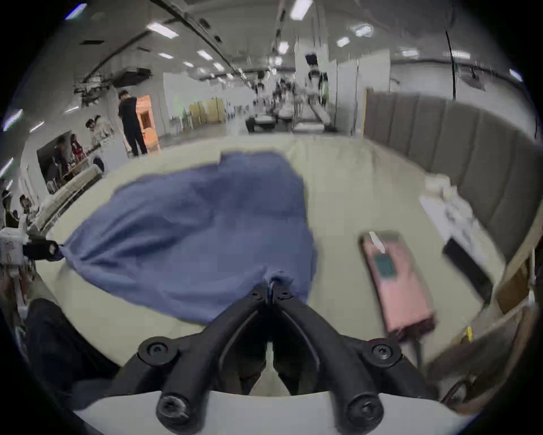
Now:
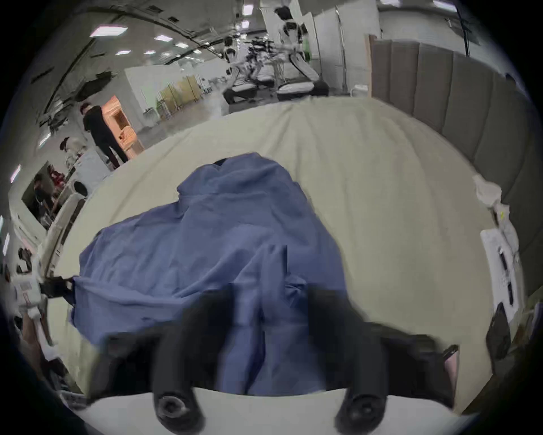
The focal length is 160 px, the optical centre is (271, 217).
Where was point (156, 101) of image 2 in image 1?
[183, 113]
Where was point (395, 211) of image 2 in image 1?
[342, 179]
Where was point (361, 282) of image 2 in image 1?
[313, 197]
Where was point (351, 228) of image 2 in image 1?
[312, 180]
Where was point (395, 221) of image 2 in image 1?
[341, 182]
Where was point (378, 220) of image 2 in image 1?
[329, 180]
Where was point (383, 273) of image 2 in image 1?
[327, 196]
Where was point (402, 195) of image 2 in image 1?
[351, 175]
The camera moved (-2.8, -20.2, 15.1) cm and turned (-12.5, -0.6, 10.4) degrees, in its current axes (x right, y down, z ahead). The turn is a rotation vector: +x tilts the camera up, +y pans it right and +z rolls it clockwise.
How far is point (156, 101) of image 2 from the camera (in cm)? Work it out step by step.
Match in image 1: (183, 113)
Lens distortion: too large to triangulate
Depth: about 445.1 cm
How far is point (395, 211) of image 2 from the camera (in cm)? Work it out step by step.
Match in image 1: (342, 179)
Lens distortion: too large to triangulate
Depth: about 19.8 cm
